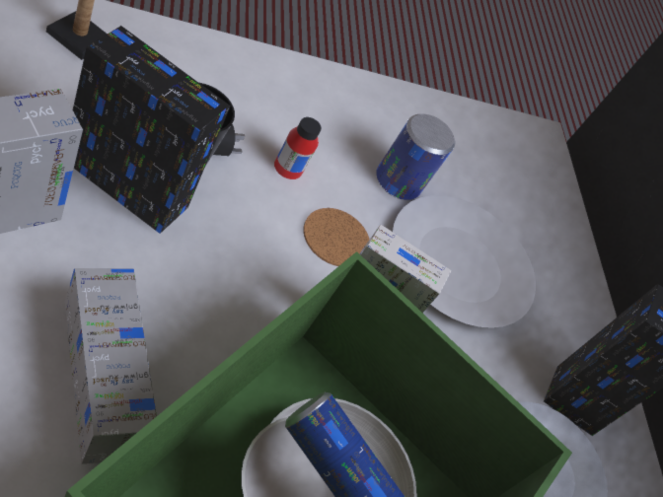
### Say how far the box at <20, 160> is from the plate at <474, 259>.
About 25.3 inches, straight-line.

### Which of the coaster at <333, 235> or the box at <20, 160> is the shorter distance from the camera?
Closer: the box

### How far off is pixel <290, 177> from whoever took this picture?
I'd estimate 47.3 inches.

